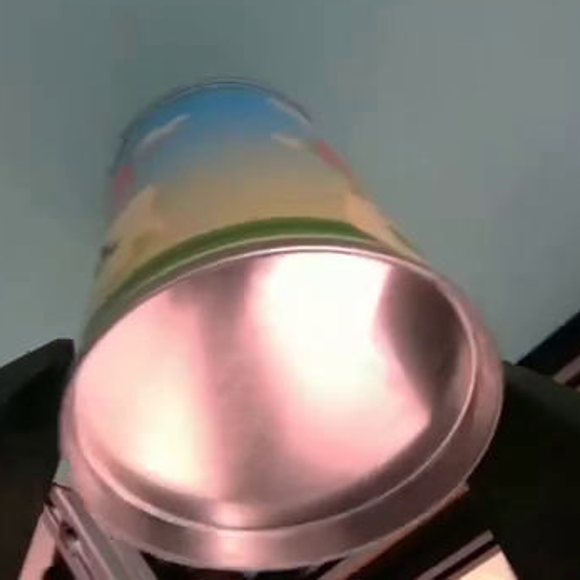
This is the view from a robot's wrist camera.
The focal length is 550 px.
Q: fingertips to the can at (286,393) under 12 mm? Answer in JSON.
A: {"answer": false}
